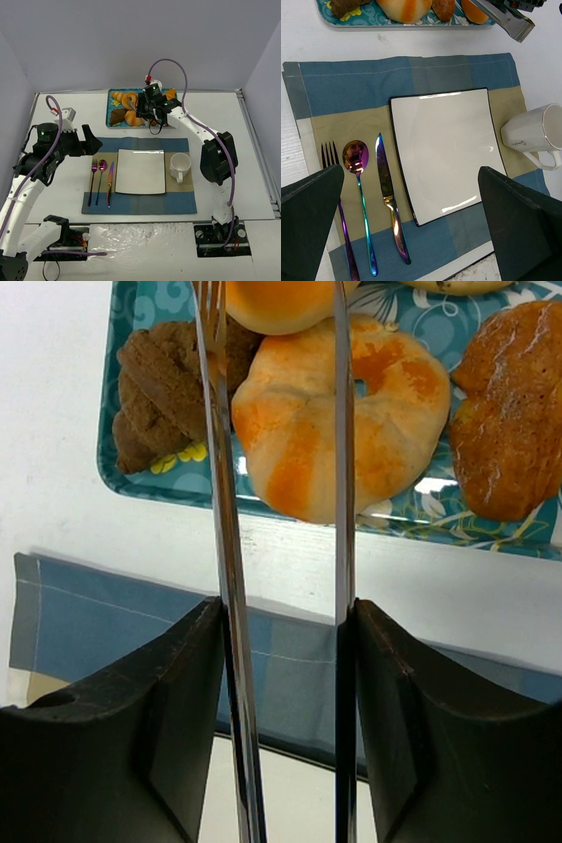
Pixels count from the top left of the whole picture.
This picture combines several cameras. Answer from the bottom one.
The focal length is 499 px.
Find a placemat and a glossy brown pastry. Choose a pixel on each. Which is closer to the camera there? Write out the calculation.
Placemat: at (102, 616), depth ≈ 33.2 cm
Glossy brown pastry: at (517, 402), depth ≈ 22.1 cm
Depths: 22.1 < 33.2
Answer: glossy brown pastry
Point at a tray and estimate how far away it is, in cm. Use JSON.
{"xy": [146, 314], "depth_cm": 31.2}
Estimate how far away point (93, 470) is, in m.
0.333
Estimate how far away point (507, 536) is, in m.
0.251
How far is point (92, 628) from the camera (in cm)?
33.5
